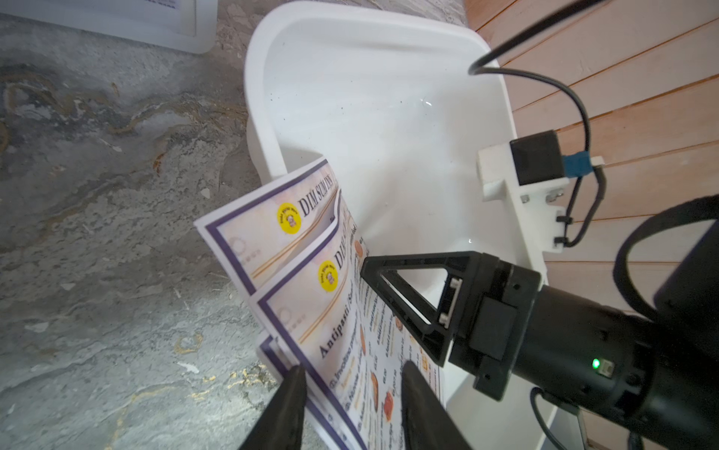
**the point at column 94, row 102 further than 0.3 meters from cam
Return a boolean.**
False

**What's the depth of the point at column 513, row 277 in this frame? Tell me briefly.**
Somewhere near 0.130 meters.

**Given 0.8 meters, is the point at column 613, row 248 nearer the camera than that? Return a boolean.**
True

